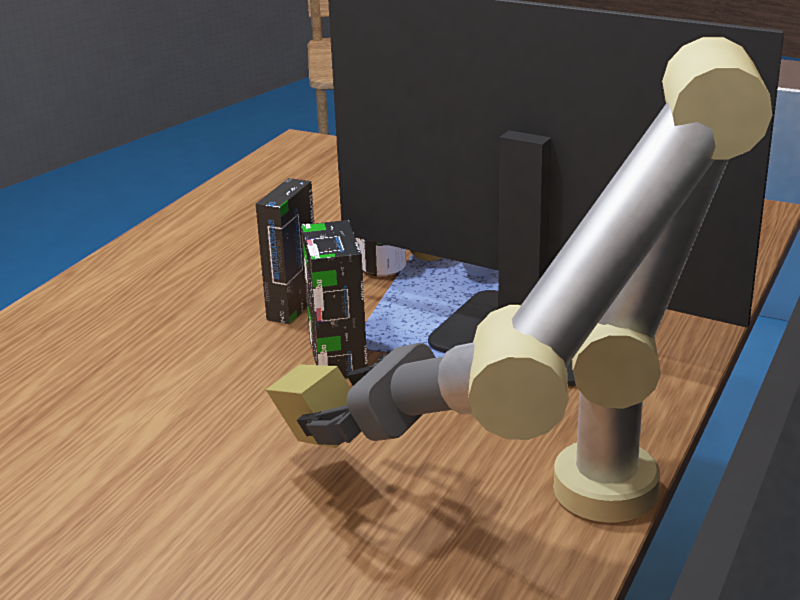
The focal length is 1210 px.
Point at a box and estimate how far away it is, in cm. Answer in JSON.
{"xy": [335, 295], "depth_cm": 143.8}
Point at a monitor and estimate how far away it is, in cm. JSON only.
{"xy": [524, 139], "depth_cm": 141.3}
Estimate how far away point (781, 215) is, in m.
1.88
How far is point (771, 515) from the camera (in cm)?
71.4
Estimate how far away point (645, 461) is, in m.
1.26
